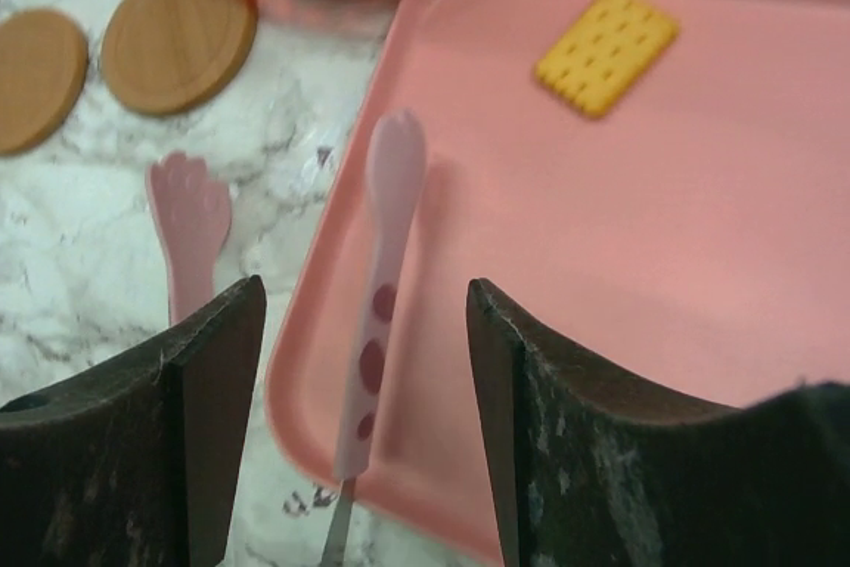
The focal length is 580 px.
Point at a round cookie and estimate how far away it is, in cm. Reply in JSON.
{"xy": [21, 80], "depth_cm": 32.0}
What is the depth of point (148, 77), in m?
0.291
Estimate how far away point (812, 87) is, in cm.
19.6
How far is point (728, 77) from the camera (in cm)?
20.6
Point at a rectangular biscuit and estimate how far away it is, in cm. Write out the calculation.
Location: (622, 34)
Edge pixels: (564, 97), (647, 5)
Apparent size = sqrt((647 - 564)**2 + (97 - 5)**2) = 124 px
Actual size ~ 4.6 cm
Distance from the camera = focal length * actual size / apparent size = 580 * 4.6 / 124 = 21.5 cm
